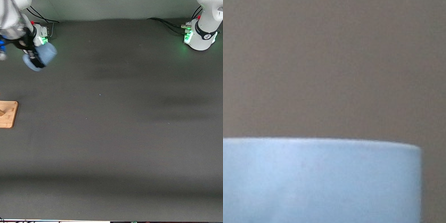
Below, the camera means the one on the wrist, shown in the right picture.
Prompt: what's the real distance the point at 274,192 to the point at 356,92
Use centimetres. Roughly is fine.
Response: about 43 cm

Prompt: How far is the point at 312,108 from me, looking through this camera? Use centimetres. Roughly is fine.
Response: about 54 cm

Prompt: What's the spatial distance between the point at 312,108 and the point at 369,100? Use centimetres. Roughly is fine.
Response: about 7 cm

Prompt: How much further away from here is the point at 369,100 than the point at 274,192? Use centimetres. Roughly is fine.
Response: about 43 cm

